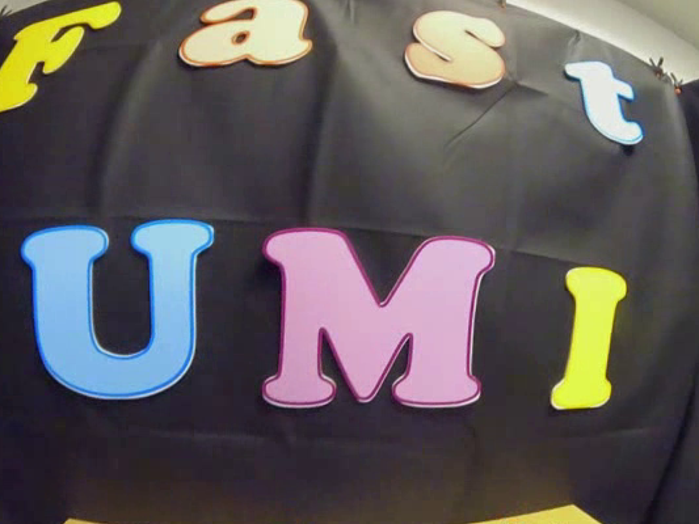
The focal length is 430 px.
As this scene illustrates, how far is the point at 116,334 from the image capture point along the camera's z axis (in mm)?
598

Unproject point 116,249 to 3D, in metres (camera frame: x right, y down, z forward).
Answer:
(-0.375, -0.043, 0.606)

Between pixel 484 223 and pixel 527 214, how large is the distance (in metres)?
0.087

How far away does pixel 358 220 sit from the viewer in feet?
2.107

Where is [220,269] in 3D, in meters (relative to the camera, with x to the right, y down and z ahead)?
(-0.195, 0.006, 0.621)

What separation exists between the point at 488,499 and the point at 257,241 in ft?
2.189

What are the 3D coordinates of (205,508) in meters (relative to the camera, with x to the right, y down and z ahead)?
(-0.277, 0.473, 0.592)

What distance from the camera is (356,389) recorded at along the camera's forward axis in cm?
62.4

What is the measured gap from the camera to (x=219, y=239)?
62.4 centimetres

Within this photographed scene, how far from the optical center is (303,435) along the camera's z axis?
24.27 inches

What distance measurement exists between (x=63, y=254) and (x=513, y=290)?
76.2 cm

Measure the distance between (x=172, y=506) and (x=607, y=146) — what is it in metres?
1.142

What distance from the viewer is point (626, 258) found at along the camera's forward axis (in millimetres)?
691

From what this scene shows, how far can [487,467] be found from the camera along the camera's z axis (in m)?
0.638

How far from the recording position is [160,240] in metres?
0.614

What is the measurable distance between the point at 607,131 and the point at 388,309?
24.39 inches

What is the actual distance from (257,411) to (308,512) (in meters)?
0.235

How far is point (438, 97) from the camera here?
2.200ft
